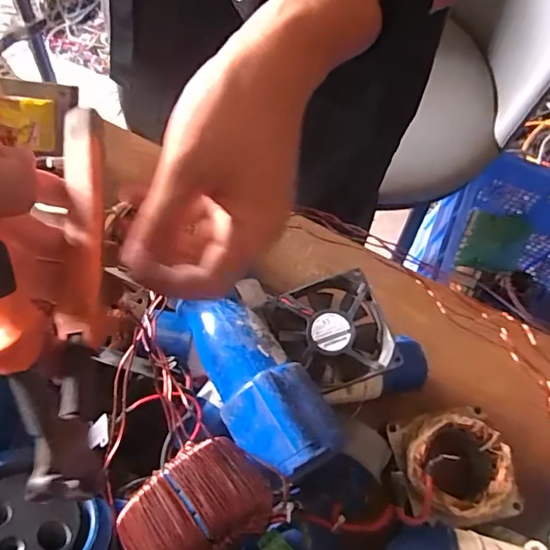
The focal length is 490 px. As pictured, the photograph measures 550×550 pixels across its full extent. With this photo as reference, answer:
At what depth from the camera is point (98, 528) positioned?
0.866 ft

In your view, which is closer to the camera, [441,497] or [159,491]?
[159,491]

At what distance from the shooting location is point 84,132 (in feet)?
0.838

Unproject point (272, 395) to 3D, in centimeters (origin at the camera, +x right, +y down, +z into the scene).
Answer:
(-0.3, 7.4, 29.4)

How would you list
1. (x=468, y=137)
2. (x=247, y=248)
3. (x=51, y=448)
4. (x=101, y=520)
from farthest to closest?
(x=468, y=137), (x=101, y=520), (x=247, y=248), (x=51, y=448)

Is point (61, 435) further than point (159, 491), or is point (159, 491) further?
point (159, 491)

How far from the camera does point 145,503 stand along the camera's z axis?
23.6cm

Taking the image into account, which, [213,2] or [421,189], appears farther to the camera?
[421,189]

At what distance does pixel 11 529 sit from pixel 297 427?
169 mm

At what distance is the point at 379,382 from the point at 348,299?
68mm

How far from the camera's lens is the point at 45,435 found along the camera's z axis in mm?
192

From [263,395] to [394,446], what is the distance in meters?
0.134

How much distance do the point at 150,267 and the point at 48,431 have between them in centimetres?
8.6

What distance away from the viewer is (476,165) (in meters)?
0.912

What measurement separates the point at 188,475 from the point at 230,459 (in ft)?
0.091

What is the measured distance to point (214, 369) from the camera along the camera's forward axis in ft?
1.062

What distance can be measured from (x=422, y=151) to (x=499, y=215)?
0.983ft

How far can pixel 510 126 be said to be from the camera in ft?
2.974

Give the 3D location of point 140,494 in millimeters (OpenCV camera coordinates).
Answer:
(-70, 113, 239)

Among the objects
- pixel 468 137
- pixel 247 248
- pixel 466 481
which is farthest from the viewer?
pixel 468 137

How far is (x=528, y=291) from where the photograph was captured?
1263 mm

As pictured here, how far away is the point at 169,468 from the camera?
244 millimetres

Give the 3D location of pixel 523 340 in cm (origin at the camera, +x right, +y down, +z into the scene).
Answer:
(18.5, 5.2, 40.0)
